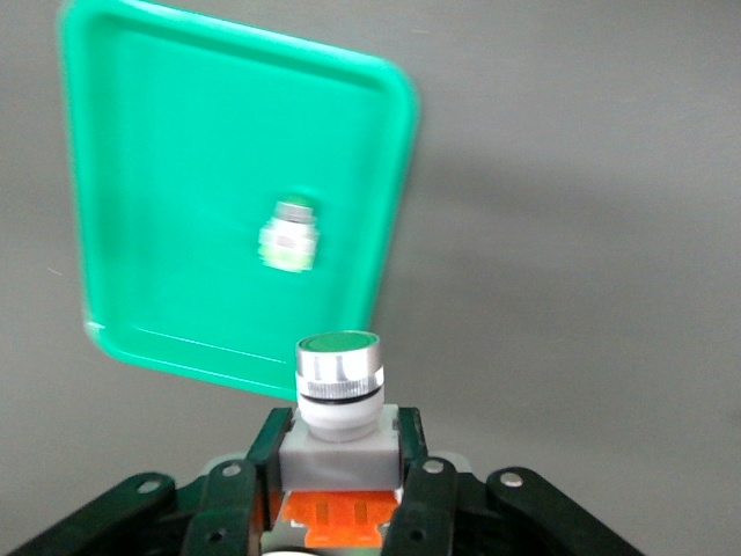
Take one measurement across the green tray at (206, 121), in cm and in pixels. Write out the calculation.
Real size ≈ 27.2 cm
Edge pixels: (72, 167), (388, 241)
Size in pixels = sqrt((388 - 72)^2 + (241 - 167)^2) = 325 px
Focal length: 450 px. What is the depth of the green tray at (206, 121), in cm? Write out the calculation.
Depth = focal length * real size / size in pixels = 450 * 27.2 / 325 = 37.7 cm
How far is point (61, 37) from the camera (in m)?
0.33
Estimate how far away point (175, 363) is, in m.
0.46
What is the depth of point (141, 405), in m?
0.53
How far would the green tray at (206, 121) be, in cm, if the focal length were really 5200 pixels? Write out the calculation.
Depth = focal length * real size / size in pixels = 5200 * 27.2 / 325 = 435.2 cm
